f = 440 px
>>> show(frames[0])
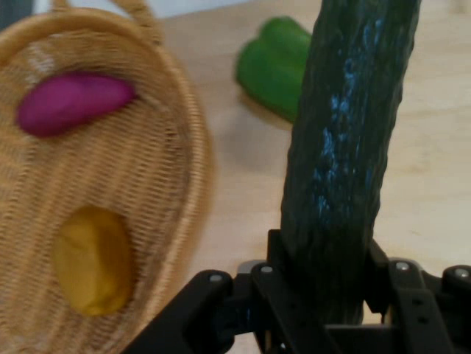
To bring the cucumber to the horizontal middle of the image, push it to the left.
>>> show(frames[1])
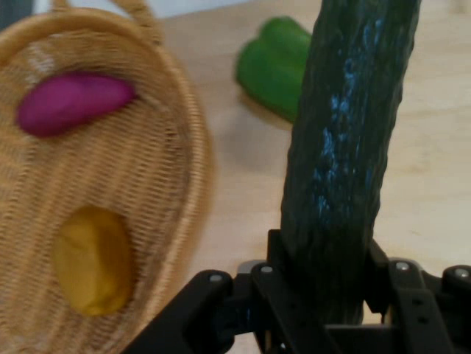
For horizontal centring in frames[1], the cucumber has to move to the left.
